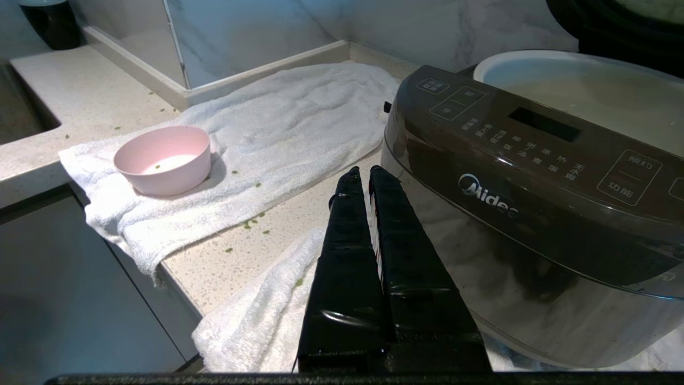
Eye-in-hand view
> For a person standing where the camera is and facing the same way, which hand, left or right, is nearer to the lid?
Right.
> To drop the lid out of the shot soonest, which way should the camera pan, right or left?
Left.
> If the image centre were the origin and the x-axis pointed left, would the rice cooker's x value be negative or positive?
Negative.
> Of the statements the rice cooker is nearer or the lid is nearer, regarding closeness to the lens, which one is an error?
The lid is nearer.
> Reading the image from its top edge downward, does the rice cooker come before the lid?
No.
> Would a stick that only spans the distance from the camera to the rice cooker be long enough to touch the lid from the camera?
No.
